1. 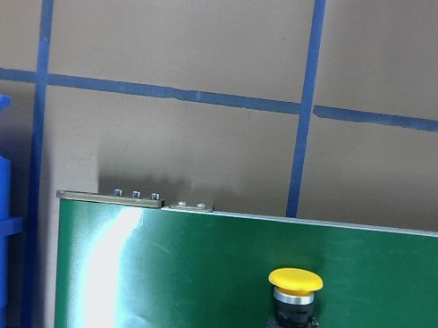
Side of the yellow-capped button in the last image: right.
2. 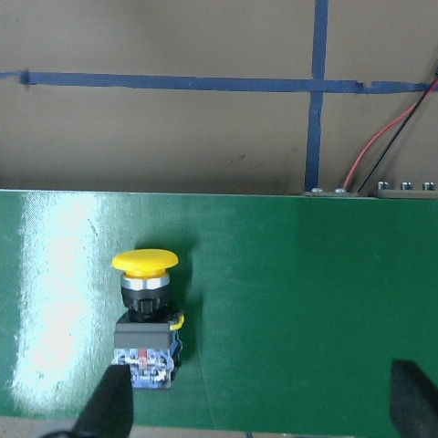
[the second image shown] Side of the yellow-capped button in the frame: left.
